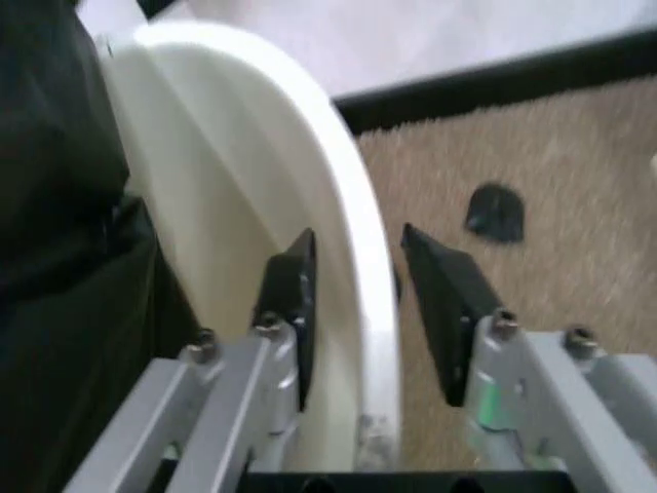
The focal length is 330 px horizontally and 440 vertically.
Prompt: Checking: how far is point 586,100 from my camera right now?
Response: 0.408 m.

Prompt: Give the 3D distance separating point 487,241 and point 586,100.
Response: 0.196 m.

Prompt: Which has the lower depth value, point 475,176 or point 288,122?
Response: Point 288,122.

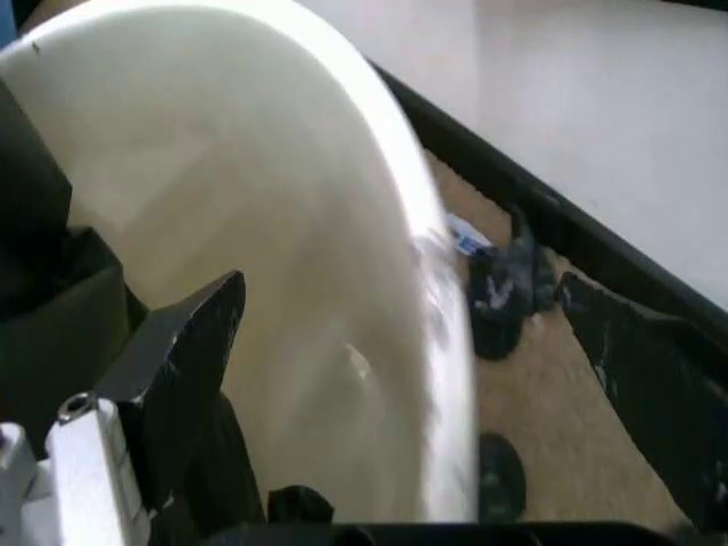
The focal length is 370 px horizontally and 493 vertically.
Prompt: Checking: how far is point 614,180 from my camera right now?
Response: 0.278 m.

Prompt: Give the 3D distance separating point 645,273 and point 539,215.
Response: 0.092 m.

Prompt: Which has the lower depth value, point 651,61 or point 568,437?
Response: Point 651,61.

